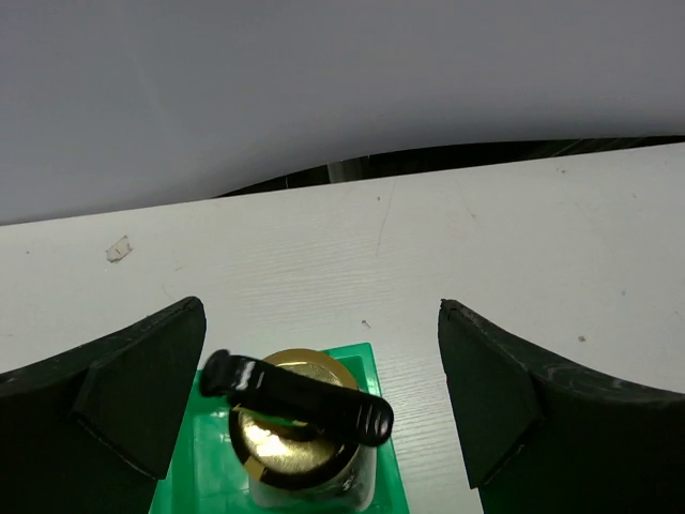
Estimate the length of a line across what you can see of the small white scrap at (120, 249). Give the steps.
Physical size ≈ 2.6 cm
Edge pixels: (107, 260), (128, 243)
Size in pixels = √((128 − 107)² + (260 − 243)²) = 27 px
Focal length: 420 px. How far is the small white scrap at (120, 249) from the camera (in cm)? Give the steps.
Depth = focal length × physical size ÷ size in pixels = 420 × 2.6 ÷ 27 = 40.4 cm
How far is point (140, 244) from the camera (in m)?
0.439
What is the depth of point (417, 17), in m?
0.360
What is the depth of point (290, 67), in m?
0.382
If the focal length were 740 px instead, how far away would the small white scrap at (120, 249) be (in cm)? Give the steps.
Depth = focal length × physical size ÷ size in pixels = 740 × 2.6 ÷ 27 = 71.3 cm
